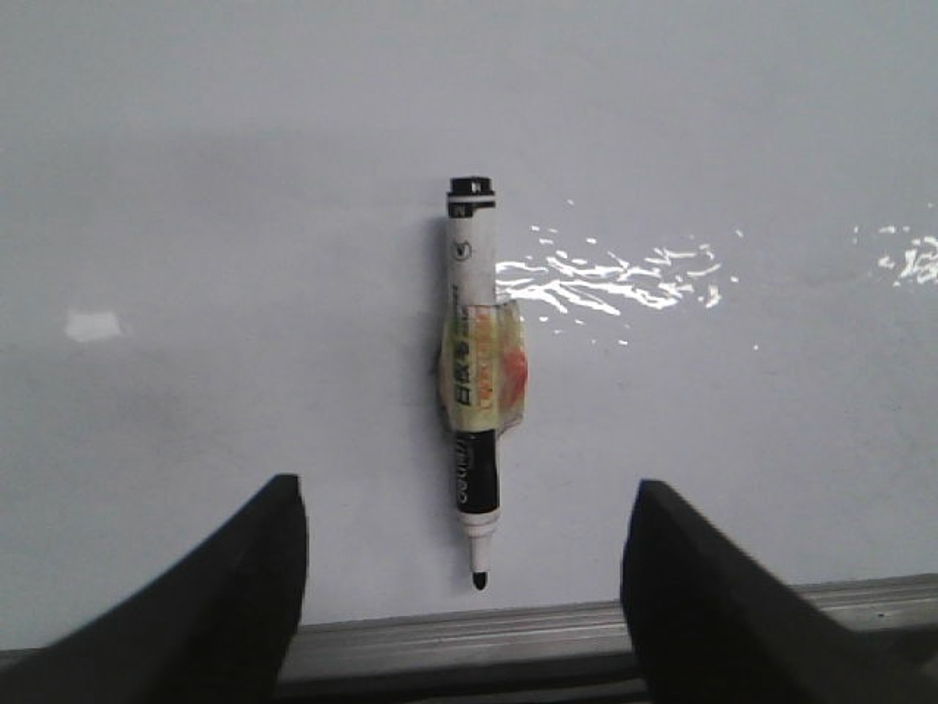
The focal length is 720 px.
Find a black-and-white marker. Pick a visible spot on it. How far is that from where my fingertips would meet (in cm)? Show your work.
Where the fingertips would meet: at (467, 528), depth ≈ 11.6 cm
Black-and-white marker: at (474, 386), depth ≈ 22.8 cm
Ahead = object depth − fingertip depth = 22.8 − 11.6 = 11.2 cm
Right of the fingertips ≈ 0.2 cm
Down from the fingertips ≈ -1.3 cm
Total distance = √(ahead² + right² + down²) = √(11.2² + 0.2² + (-1.3)²) = 11.3 cm
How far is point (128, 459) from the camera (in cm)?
25.0
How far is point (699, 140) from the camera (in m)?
0.249
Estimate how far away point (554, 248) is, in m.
0.250
